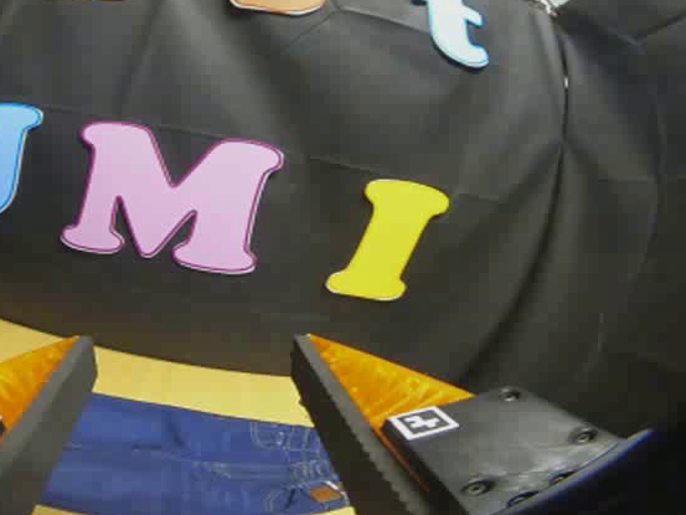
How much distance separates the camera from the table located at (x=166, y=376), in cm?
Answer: Roughly 70.2 centimeters
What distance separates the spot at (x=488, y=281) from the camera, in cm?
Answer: Roughly 84.0 centimeters
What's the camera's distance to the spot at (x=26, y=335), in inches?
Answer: Roughly 24.1 inches
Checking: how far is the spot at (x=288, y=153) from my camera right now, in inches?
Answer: Roughly 24.6 inches
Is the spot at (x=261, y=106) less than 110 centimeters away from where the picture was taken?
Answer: Yes
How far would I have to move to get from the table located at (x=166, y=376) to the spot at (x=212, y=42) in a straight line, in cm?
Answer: Roughly 71.2 centimeters
